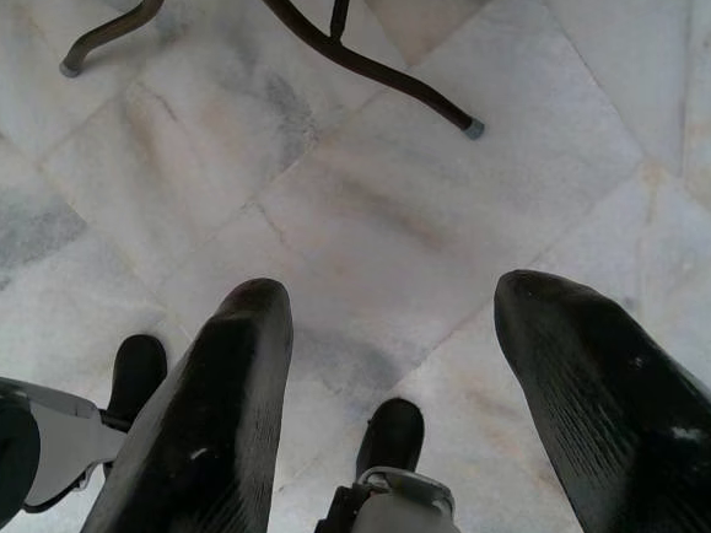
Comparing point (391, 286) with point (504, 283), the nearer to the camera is point (504, 283).
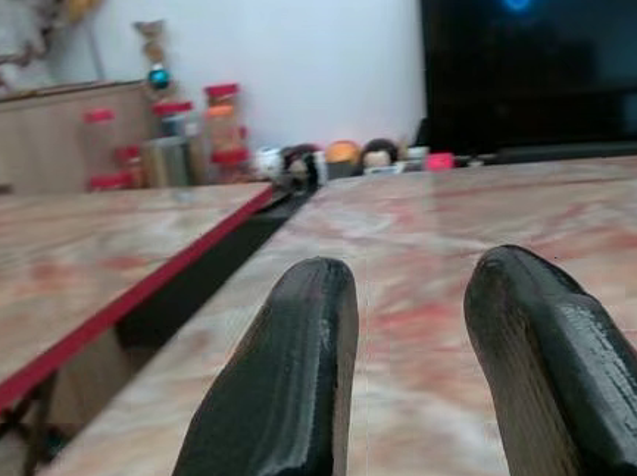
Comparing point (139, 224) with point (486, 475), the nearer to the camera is point (486, 475).
